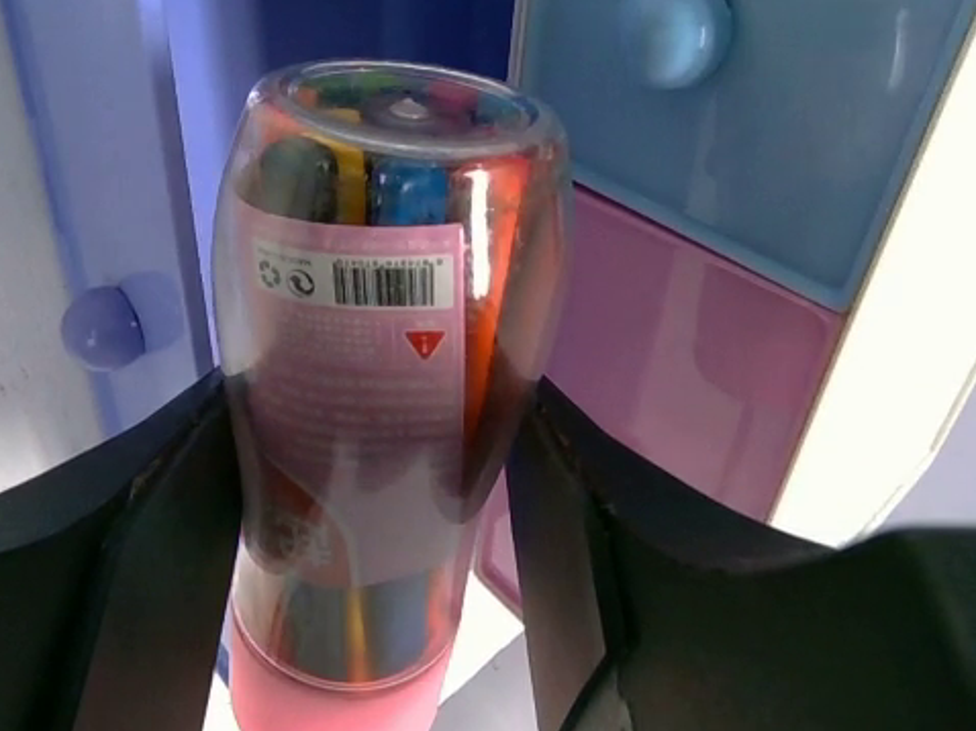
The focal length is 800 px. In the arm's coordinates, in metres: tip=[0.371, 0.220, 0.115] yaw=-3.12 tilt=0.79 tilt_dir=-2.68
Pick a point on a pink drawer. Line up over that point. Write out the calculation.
Pink drawer: at (695, 360)
Where the gripper would land: (134, 192)
Error right in the picture: about 0.054 m
Error up in the picture: about -0.004 m
Picture right, in the arm's axes = (cos(yaw), sin(yaw)) = (cos(-3.12), sin(-3.12)) = (-1.000, -0.022)
Picture up, in the arm's axes = (-sin(yaw), cos(yaw)) = (0.022, -1.000)
Move = error right * picture right + error up * picture up = 0.054 * (-1.000, -0.022) + (-0.004) * (0.022, -1.000) = (-0.054, 0.003) m
New position = tip + move = (0.371, 0.220) + (-0.054, 0.003) = (0.317, 0.223) m
Distance to move = sqrt((-0.054)^2 + 0.003^2) = 0.054 m
Lined up before moving (within 0.02 m)? 0.054 >= 0.02, so no
